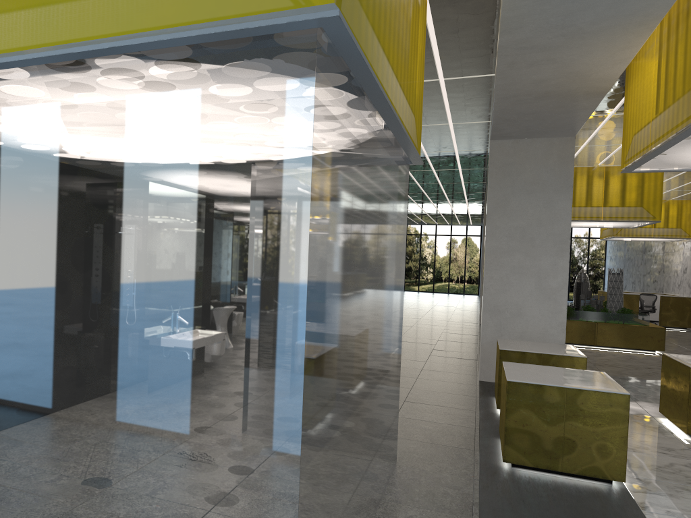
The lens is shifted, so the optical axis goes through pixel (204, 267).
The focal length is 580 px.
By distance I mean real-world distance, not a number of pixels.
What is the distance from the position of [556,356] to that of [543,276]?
3330 mm

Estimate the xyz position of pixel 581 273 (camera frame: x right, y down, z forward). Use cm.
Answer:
(1473, 22, 2257)

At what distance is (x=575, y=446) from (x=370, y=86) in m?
5.53

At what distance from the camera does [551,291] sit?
12.3 m

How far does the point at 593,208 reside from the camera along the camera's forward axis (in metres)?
18.6

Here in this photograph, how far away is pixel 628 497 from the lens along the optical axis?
21.6 feet

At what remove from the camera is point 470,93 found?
11133 millimetres

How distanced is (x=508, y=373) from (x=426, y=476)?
1.93 m

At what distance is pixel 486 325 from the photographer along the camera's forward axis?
42.1 feet

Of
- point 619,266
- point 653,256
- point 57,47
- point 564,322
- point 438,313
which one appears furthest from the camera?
point 619,266

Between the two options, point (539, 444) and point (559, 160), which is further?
point (559, 160)

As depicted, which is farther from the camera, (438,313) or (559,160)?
(438,313)

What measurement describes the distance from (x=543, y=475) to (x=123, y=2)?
286 inches

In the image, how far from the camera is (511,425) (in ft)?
23.8

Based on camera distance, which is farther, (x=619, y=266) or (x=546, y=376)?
(x=619, y=266)

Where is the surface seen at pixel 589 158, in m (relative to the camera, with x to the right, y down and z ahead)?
(11.53, -3.27, 17.28)

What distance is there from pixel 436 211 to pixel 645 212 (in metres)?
19.0

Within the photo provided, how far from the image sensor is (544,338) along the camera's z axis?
1235cm

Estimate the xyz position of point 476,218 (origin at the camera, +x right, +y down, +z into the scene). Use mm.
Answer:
(19536, -3531, 41564)

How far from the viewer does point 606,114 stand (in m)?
12.3

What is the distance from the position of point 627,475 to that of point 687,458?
1576 millimetres

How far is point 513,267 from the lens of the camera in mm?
12590

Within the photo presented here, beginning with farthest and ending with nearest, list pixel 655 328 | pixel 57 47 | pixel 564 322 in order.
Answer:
pixel 655 328 > pixel 564 322 > pixel 57 47
